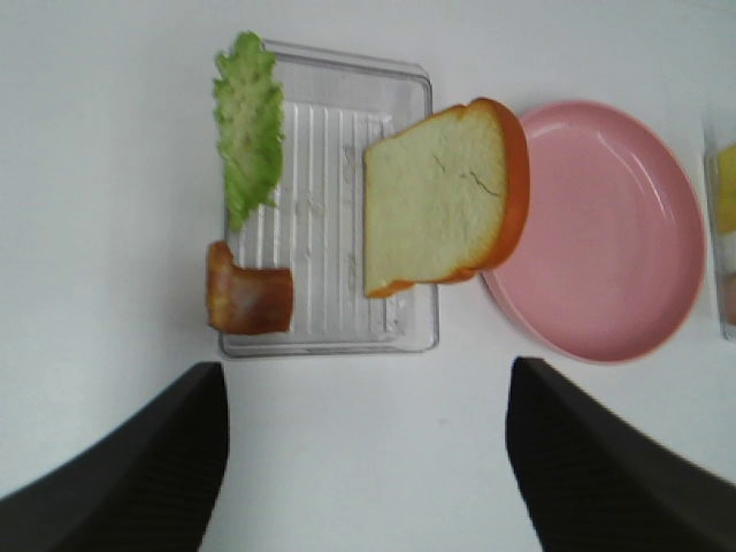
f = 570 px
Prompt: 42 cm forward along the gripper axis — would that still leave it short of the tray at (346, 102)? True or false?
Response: false

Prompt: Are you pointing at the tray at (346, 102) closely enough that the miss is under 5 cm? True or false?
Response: true

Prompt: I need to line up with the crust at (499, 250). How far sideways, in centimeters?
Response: right by 7.0 cm

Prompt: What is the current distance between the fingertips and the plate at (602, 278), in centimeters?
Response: 38.6 cm

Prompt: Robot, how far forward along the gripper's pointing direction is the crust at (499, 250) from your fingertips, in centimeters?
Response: 16.5 cm

